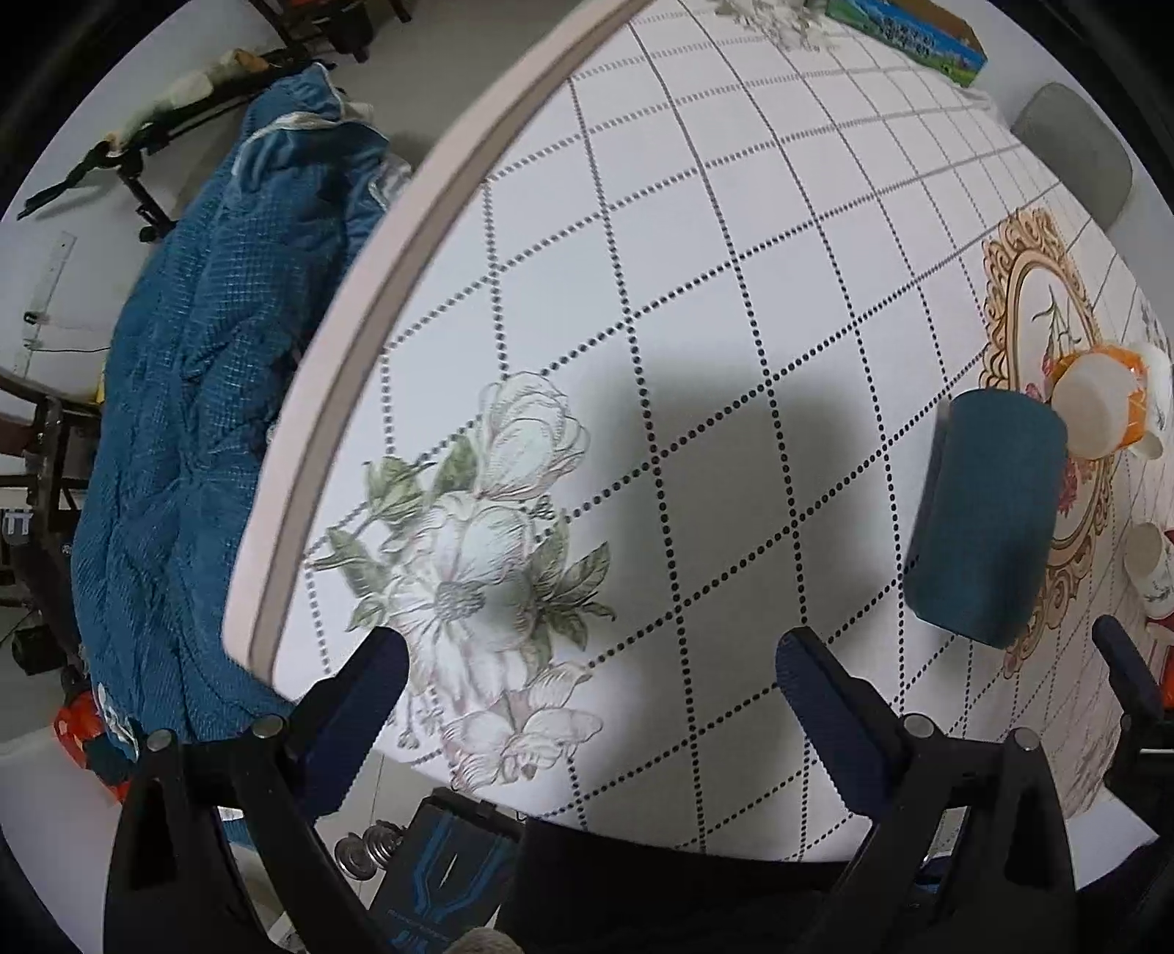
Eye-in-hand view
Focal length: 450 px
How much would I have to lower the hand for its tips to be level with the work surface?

2.0 inches

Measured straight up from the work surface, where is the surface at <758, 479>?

0.0 inches

